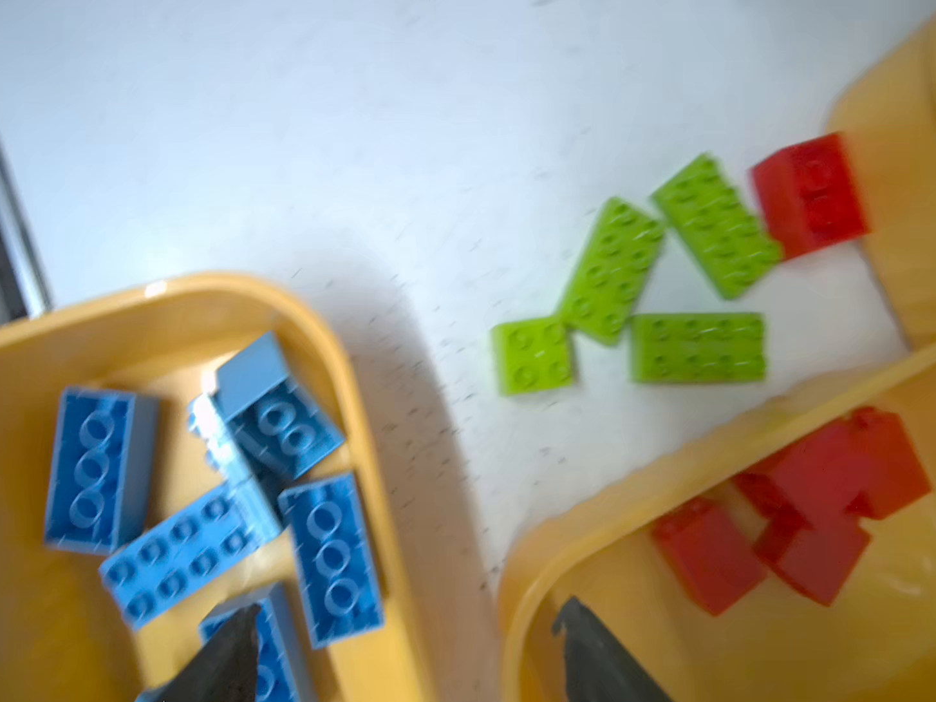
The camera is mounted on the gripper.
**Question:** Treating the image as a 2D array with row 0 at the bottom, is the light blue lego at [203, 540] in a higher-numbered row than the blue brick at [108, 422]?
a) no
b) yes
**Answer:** a)

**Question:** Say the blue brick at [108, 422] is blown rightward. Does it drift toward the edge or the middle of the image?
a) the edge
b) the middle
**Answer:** b)

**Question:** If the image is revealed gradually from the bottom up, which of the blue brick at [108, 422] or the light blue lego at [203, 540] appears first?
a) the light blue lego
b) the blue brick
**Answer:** a)

